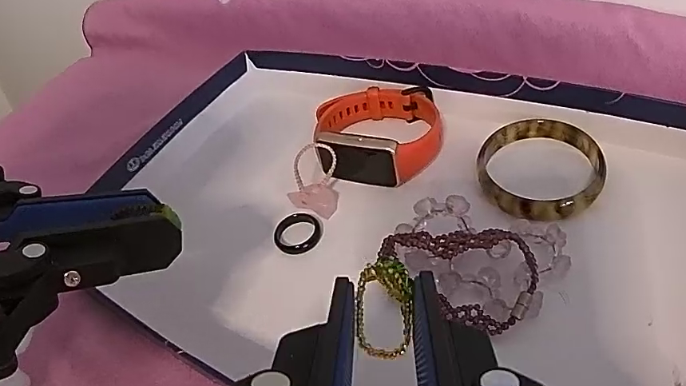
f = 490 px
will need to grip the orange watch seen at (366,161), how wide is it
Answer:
About 6.2 cm.
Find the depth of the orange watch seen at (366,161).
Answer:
The camera is 22.9 cm from the orange watch seen at (366,161).
